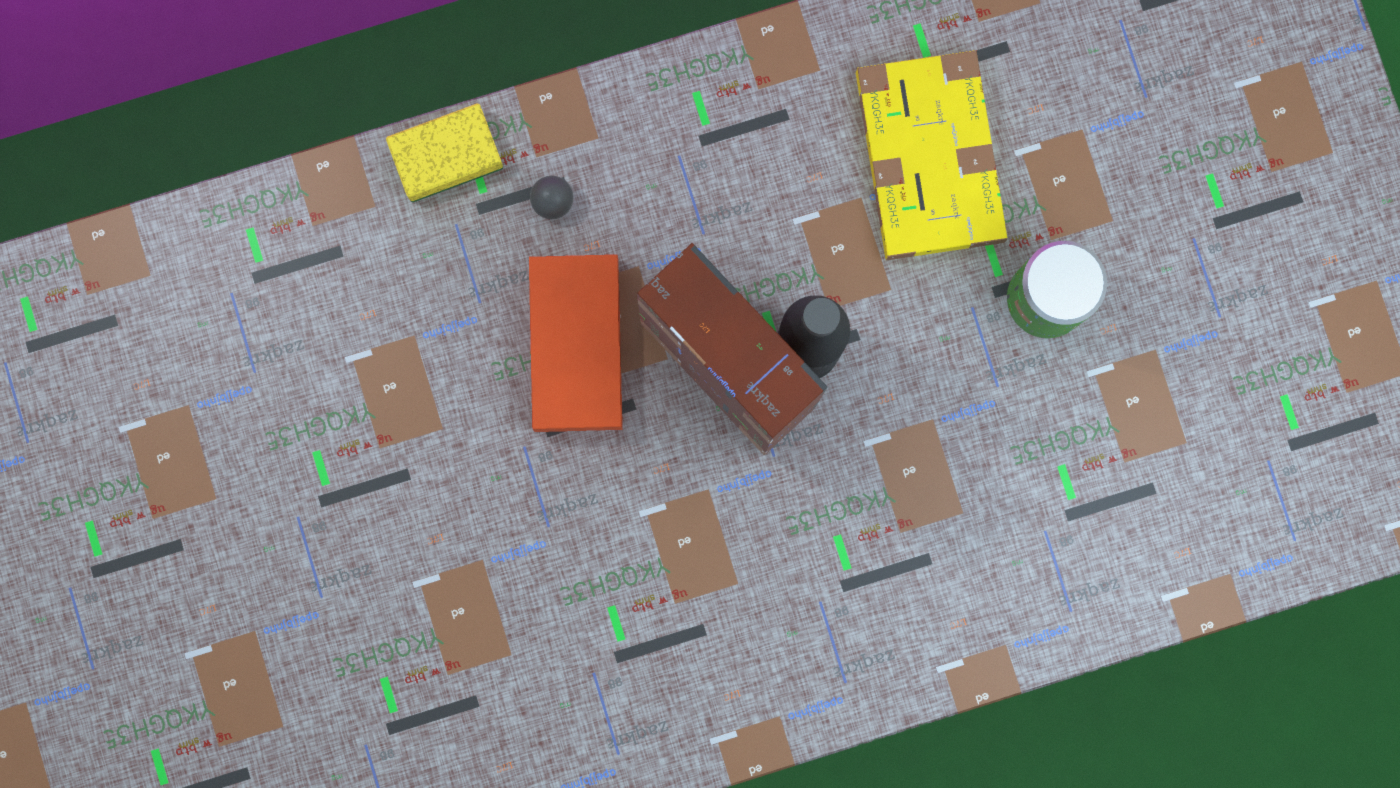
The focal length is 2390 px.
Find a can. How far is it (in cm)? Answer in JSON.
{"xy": [1057, 289], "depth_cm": 208.7}
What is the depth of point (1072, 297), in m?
2.09
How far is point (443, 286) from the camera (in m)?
2.19
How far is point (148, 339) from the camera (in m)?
2.19
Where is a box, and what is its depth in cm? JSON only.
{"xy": [728, 349], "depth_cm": 198.5}
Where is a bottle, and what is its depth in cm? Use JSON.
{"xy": [816, 332], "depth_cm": 195.9}
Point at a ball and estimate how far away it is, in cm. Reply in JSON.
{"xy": [551, 197], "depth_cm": 216.2}
